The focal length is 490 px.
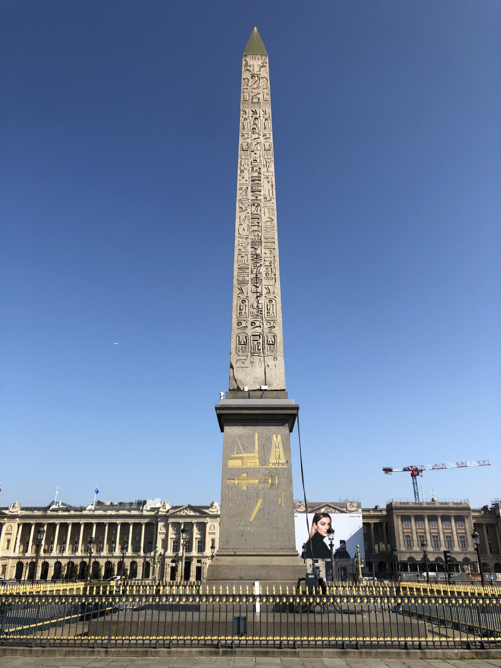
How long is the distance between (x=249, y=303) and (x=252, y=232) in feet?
7.69

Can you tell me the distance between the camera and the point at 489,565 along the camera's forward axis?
76.1 metres

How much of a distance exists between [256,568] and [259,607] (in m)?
1.56

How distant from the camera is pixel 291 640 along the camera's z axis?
8180 millimetres

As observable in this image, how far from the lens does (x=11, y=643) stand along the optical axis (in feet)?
28.6

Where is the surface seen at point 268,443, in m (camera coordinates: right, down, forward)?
(0.42, 2.59, 11.53)

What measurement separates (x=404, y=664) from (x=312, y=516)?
69.9m

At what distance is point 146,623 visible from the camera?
8750 mm

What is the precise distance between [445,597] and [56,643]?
23.2ft

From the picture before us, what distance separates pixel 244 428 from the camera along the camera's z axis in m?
11.7

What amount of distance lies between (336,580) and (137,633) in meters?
10.8

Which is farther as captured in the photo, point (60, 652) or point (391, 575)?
point (391, 575)

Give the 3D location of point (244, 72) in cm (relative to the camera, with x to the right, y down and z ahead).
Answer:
(-20, -935, 1734)

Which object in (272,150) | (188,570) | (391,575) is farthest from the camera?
(188,570)

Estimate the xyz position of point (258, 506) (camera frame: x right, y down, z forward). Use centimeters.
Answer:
(17, 385, 1088)

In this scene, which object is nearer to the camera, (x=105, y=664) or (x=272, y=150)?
(x=105, y=664)

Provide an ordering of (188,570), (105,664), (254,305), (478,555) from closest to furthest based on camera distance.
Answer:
1. (105,664)
2. (254,305)
3. (478,555)
4. (188,570)

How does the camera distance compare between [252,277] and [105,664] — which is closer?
[105,664]

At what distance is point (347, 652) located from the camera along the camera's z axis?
7.97m

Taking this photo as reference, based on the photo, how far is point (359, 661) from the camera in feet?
25.3

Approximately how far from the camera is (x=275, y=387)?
12305 millimetres

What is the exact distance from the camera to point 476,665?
765cm

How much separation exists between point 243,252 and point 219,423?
16.2 feet
